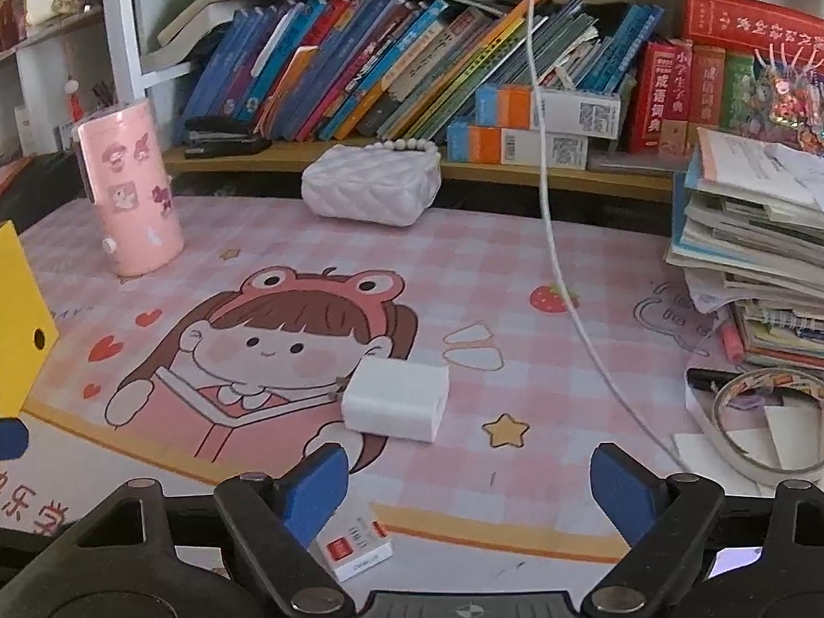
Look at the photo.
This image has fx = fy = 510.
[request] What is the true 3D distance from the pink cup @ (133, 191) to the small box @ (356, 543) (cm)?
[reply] approximately 37.5cm
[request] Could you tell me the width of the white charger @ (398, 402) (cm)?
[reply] approximately 5.5cm
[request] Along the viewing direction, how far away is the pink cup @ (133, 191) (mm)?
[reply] approximately 378mm
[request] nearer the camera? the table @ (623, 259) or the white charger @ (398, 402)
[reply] the white charger
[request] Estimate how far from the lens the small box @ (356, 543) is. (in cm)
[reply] approximately 20.5cm
